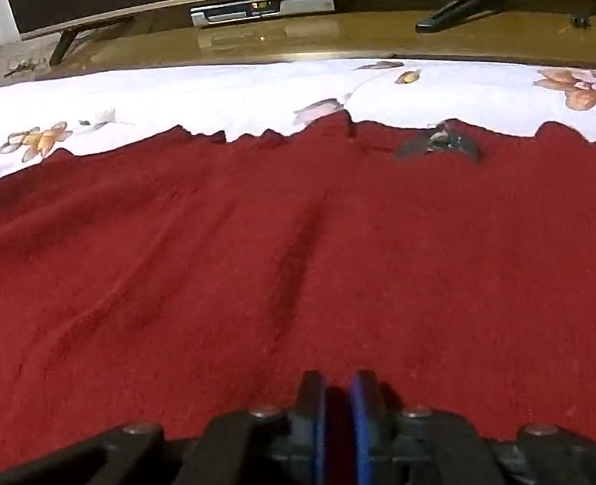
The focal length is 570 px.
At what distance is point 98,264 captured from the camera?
0.688 feet

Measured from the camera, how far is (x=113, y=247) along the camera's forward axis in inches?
8.57

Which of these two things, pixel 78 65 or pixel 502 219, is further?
pixel 78 65

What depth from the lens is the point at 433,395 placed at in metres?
0.137

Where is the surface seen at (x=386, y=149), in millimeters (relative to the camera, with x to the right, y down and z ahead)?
(43, -45, 274)

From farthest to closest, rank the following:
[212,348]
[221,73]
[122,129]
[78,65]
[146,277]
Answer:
[78,65] → [221,73] → [122,129] → [146,277] → [212,348]

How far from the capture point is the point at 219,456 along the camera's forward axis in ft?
0.271

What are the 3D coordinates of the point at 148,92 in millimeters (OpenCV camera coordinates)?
(-124, -122, 445)

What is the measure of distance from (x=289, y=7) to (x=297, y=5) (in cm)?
1.5

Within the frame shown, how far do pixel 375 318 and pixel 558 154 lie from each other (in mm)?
127

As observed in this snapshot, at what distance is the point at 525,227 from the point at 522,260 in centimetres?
2.0

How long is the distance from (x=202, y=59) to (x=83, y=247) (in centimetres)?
67.7

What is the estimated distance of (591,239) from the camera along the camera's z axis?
0.599ft

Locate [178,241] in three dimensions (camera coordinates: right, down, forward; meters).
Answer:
(-0.045, 0.000, 0.210)

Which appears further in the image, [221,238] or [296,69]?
[296,69]

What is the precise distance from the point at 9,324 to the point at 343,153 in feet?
0.548

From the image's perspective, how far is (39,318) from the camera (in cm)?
18.8

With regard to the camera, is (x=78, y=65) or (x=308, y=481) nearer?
(x=308, y=481)

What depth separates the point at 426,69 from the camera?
0.371 metres

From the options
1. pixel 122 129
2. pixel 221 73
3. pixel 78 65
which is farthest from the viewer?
pixel 78 65

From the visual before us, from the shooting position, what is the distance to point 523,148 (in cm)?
24.8

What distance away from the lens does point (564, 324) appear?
0.156 m
